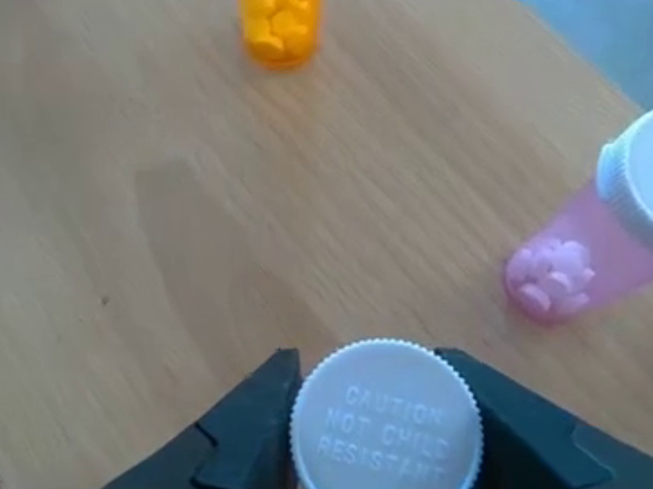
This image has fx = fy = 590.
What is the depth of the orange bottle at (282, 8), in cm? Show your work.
Real size: about 2.1 cm
Edge pixels: (240, 8), (319, 8)
Size in the image = 319 - 240 = 79 px
Depth = focal length * real size / size in the image = 590 * 2.1 / 79 = 15.7 cm
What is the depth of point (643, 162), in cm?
9.5
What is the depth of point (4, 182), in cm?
15.3
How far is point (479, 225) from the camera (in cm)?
15.7
